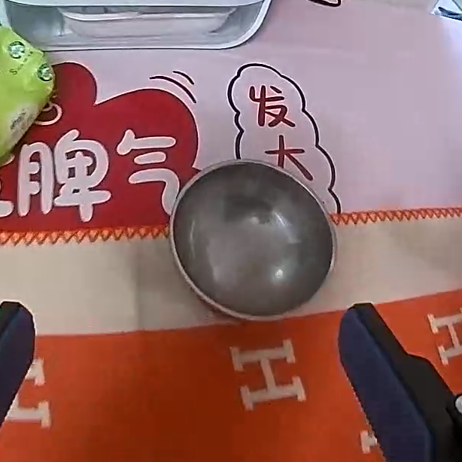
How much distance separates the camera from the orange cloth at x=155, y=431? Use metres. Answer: 0.270 m.
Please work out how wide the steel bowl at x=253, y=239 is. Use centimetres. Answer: 10.8 cm.
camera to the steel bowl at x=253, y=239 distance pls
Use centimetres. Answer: 31.4 cm.
